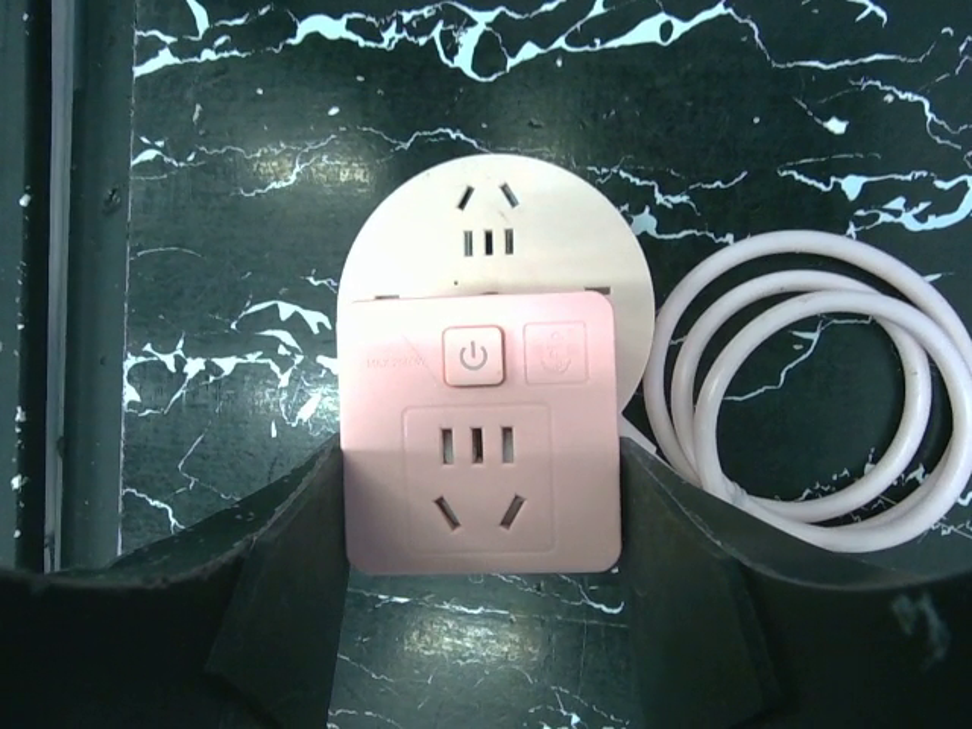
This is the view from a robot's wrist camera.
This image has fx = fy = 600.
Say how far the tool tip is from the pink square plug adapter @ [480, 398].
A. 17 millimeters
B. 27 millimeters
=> B.
